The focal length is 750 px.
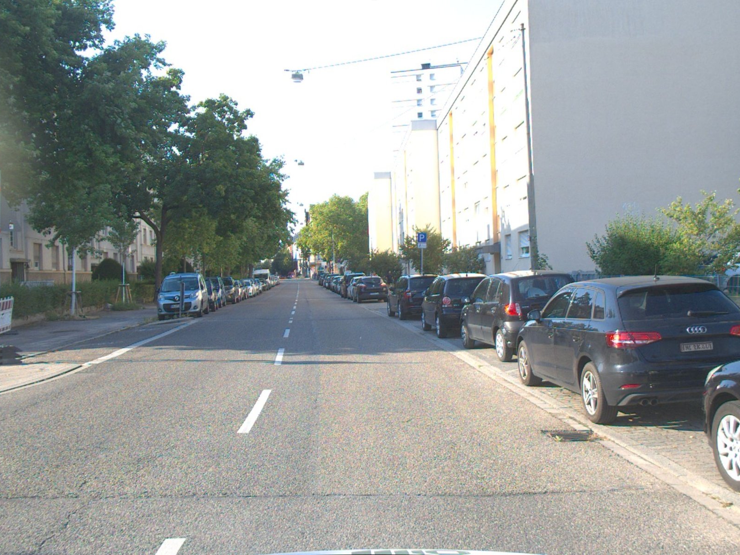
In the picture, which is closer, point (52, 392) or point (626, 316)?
point (626, 316)

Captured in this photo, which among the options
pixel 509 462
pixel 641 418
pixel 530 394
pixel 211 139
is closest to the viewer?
pixel 509 462

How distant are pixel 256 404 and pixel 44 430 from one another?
101 inches

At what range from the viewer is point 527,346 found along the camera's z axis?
10.5 metres

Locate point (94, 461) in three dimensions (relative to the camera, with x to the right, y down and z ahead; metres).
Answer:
(-2.38, 1.51, 6.45)

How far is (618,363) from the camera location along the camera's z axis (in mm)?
7500

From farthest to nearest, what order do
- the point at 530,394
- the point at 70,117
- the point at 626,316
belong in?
the point at 70,117
the point at 530,394
the point at 626,316

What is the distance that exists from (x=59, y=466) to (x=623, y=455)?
15.9ft

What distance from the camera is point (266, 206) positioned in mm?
45220

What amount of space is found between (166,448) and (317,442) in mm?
1404

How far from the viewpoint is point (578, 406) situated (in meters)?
8.94

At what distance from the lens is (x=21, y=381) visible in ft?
38.4

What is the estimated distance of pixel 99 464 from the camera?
20.8ft

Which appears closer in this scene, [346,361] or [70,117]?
[346,361]

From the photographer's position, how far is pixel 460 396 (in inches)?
395

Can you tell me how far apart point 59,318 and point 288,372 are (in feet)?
64.0

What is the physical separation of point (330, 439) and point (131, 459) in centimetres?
193

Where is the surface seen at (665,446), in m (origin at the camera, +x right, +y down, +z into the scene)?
(2.73, 1.49, 6.90)

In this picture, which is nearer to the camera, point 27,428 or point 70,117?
point 27,428

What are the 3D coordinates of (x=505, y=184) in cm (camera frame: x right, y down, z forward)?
(805, -525, 4420)

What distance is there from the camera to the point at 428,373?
40.5 ft

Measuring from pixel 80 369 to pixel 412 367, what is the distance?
5.81 meters

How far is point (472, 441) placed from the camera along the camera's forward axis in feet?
24.0
